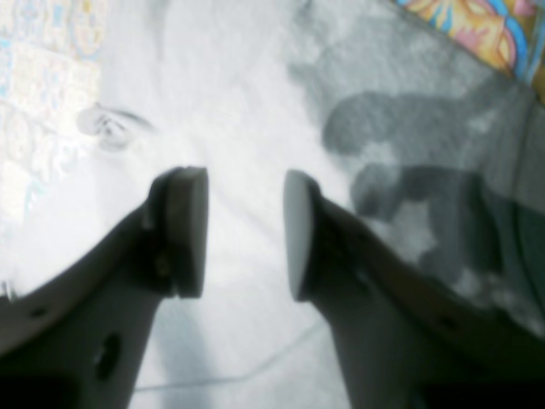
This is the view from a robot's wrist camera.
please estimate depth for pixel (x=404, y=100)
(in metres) 0.194
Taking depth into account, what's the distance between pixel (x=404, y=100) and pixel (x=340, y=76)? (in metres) 0.043
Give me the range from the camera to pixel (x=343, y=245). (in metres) 0.081
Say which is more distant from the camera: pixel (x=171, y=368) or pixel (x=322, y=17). pixel (x=171, y=368)
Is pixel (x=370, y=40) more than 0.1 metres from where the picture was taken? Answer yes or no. yes
